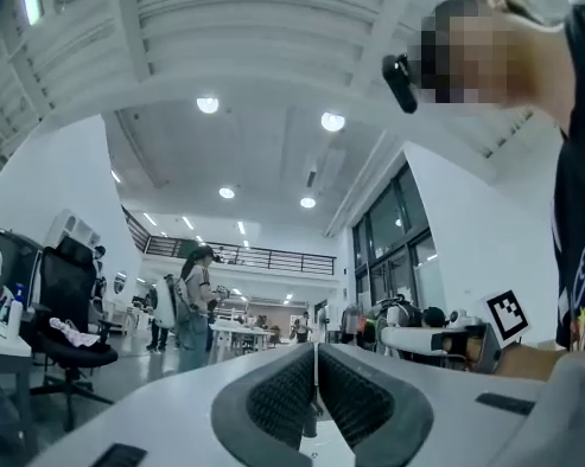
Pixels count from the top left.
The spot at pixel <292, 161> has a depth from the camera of 5.674 m.
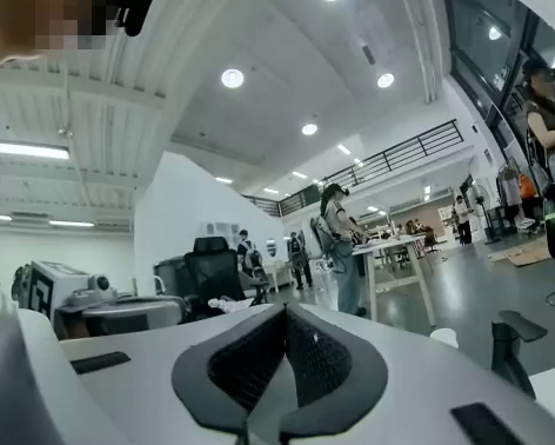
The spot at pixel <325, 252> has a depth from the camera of 1.626 m.
